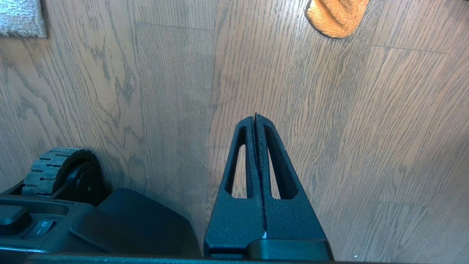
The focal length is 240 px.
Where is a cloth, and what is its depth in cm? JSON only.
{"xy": [334, 15], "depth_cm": 32.8}
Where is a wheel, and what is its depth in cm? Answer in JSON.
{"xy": [56, 163], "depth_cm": 39.6}
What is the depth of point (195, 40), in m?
0.38
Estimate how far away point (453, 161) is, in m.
0.47
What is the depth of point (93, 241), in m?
0.30
